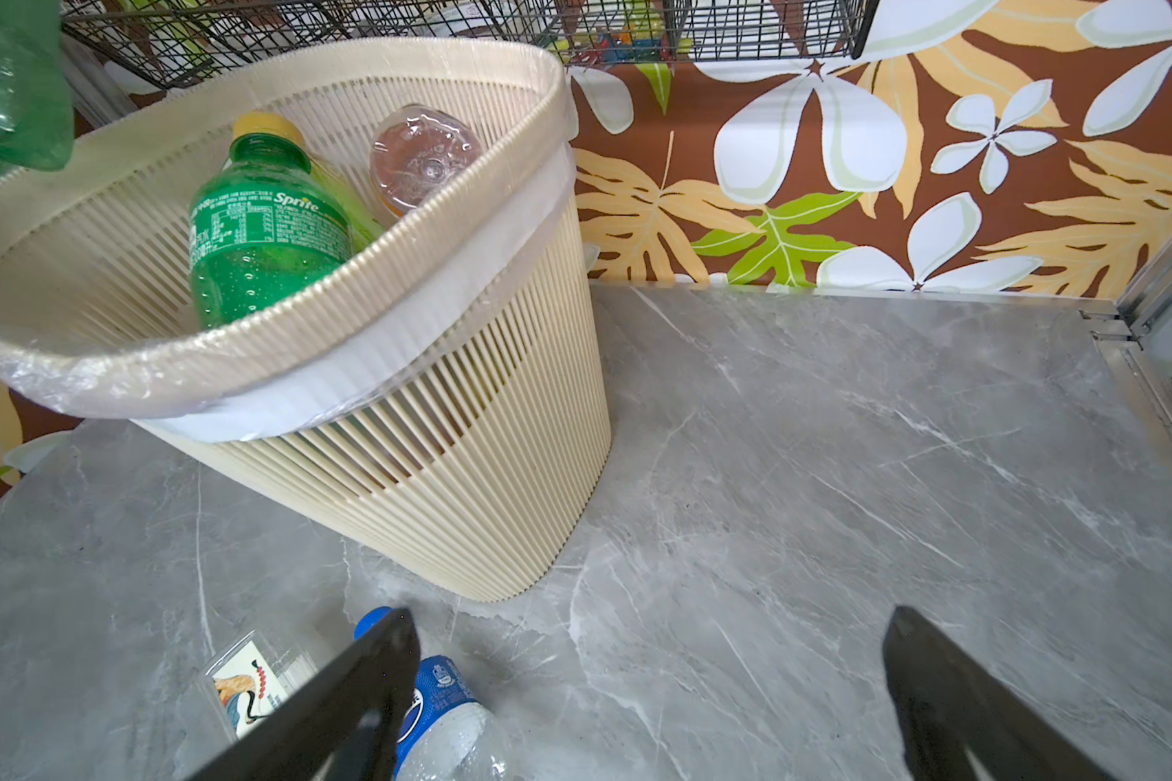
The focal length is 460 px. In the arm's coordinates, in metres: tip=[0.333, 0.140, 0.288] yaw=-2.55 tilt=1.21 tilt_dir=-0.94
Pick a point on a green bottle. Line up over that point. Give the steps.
Green bottle: pixel (269, 222)
Going straight down, the gripper lands at: (694, 761)
Offset right in the picture: about -0.156 m
Offset up in the picture: about 0.152 m
Picture right, in the arm's axes = (cos(yaw), sin(yaw)) = (cos(-2.55), sin(-2.55)) = (-0.830, -0.558)
Picture up, in the arm's axes = (-sin(yaw), cos(yaw)) = (0.558, -0.830)
Move = offset right * picture right + offset up * picture up = -0.156 * (-0.830, -0.558) + 0.152 * (0.558, -0.830) = (0.214, -0.039) m
New position = tip + move = (0.333, 0.140) + (0.214, -0.039) = (0.547, 0.101) m
Distance to move = sqrt(0.214^2 + (-0.039)^2) = 0.218 m
Lined up before the move (within 0.02 m)? 0.218 >= 0.02, so no
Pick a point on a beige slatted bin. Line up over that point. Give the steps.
Beige slatted bin: pixel (456, 470)
Going straight down, the gripper lands at: (694, 761)
Offset right in the picture: about -0.104 m
Offset up in the picture: about 0.098 m
Picture right, in the arm's axes = (cos(yaw), sin(yaw)) = (cos(-2.55), sin(-2.55)) = (-0.830, -0.558)
Picture up, in the arm's axes = (-sin(yaw), cos(yaw)) = (0.558, -0.830)
Move = offset right * picture right + offset up * picture up = -0.104 * (-0.830, -0.558) + 0.098 * (0.558, -0.830) = (0.141, -0.023) m
New position = tip + move = (0.333, 0.140) + (0.141, -0.023) = (0.474, 0.117) m
Distance to move = sqrt(0.141^2 + (-0.023)^2) = 0.143 m
Lined up before the move (within 0.02 m)? 0.143 >= 0.02, so no
